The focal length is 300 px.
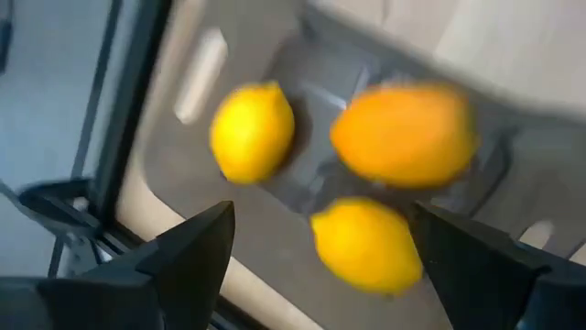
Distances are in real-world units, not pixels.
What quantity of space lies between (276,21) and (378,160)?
0.447 feet

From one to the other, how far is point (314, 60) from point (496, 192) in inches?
5.82

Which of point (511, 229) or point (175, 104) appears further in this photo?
point (175, 104)

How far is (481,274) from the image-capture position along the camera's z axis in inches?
2.84

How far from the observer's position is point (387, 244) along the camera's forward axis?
16.0cm

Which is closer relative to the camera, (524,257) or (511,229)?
(524,257)

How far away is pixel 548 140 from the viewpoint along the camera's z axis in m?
0.172

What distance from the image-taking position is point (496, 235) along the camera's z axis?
0.252ft

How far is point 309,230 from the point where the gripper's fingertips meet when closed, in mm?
121

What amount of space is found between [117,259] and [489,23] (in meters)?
0.219

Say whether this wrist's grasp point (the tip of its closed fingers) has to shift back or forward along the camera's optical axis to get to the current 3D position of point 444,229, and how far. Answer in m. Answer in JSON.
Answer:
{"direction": "back", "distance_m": 0.023}

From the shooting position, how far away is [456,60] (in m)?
0.184

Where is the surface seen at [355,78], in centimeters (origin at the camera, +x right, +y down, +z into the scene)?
(4.2, -6.2, 20.5)

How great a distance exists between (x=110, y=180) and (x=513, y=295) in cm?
30.9

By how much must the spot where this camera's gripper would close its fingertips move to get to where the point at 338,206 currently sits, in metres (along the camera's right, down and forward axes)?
(0.016, 0.004, 0.070)

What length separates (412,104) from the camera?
0.478ft

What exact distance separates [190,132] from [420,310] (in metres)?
0.224

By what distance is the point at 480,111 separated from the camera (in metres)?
0.182

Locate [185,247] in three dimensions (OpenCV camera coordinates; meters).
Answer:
(-0.026, 0.019, 0.070)

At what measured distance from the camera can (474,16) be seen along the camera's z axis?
0.178 meters

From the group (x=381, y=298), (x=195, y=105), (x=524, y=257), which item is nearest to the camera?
(x=524, y=257)

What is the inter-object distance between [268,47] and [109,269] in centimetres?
20.0

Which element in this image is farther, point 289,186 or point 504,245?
point 289,186

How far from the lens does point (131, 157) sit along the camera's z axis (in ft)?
0.919

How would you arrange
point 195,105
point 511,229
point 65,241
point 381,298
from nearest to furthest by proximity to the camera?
point 511,229 < point 381,298 < point 195,105 < point 65,241

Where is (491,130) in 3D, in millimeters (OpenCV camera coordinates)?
(120, -23, 181)

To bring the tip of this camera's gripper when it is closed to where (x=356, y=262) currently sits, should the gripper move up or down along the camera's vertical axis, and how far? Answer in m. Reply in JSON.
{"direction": "down", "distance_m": 0.032}
